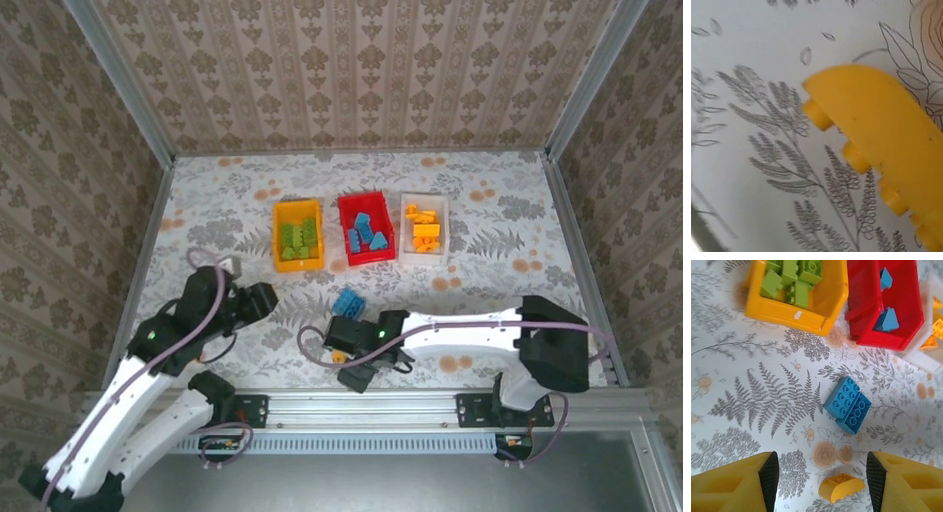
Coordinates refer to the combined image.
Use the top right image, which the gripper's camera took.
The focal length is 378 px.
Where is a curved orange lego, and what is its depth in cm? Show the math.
Location: (897, 172)
Edges: (879, 174), (935, 125)
Size in pixels = √((935 − 879)² + (174 − 125)²) = 74 px
True size ≈ 1.9 cm
Depth = focal length × true size / size in pixels = 378 × 1.9 / 74 = 9.7 cm
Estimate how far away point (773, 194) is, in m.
0.130
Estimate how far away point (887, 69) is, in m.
0.123
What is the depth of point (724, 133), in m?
0.126
